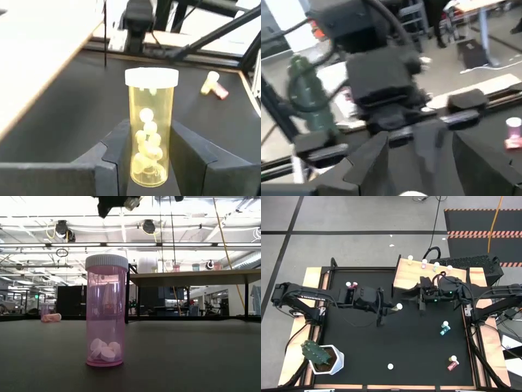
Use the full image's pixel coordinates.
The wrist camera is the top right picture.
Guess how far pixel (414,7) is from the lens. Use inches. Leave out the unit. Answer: 157.8
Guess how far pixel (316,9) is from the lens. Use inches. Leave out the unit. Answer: 7.4
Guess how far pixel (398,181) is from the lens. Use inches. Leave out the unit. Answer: 21.1
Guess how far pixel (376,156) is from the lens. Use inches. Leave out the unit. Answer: 3.0
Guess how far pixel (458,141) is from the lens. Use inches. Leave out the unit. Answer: 3.9
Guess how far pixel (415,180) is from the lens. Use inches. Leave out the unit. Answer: 20.6
